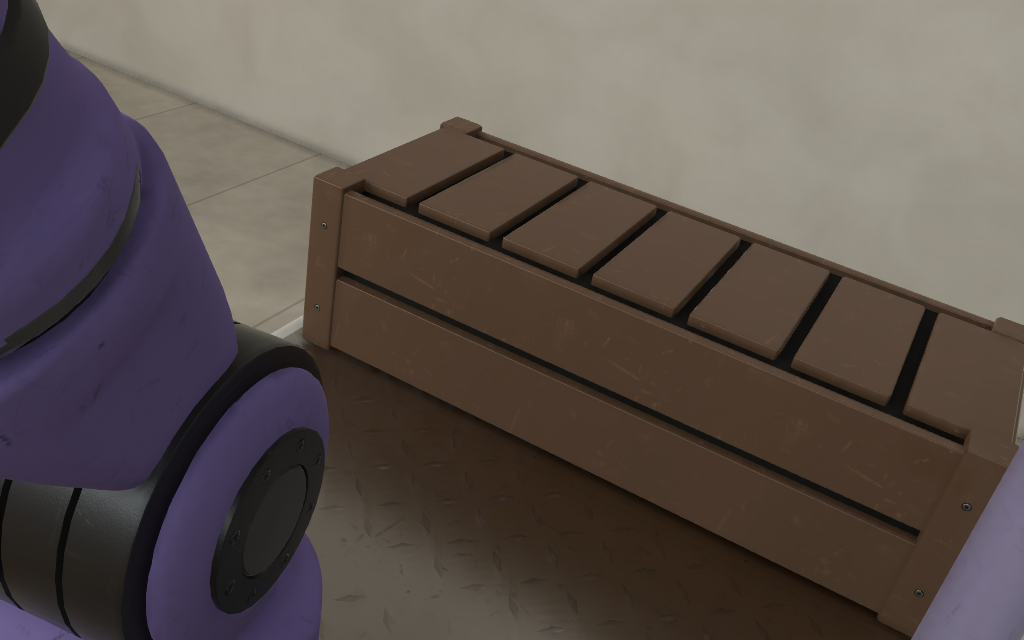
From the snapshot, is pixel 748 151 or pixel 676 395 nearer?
pixel 676 395

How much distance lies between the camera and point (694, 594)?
0.647 m

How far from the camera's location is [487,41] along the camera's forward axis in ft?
9.947

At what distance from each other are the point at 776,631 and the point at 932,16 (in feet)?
7.205

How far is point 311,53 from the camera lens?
337.8 centimetres

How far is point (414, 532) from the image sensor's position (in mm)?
651

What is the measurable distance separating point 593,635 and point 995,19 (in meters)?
2.264

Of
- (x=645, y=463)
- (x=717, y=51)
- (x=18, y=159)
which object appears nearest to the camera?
(x=18, y=159)

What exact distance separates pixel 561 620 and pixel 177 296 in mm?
396

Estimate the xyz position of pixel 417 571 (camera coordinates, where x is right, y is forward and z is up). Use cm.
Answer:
(-6.0, 62.2, -16.0)

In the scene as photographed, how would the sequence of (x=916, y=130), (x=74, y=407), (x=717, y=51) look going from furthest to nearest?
(x=717, y=51)
(x=916, y=130)
(x=74, y=407)

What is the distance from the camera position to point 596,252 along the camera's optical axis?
2.364ft

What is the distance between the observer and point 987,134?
2454mm

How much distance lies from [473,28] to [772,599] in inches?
103.85

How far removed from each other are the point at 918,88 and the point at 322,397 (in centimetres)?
245.8

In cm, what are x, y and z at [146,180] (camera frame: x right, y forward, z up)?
(-10.2, 27.3, 3.9)

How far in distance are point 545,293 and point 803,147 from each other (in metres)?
2.196

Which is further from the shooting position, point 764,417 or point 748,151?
point 748,151

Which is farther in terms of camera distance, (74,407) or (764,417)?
(764,417)

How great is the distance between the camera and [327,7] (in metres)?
3.273

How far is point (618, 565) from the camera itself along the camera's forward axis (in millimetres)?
658

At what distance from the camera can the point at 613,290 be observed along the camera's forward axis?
2.257 ft

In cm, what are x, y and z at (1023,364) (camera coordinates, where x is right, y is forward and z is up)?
(36.0, 68.8, -3.1)
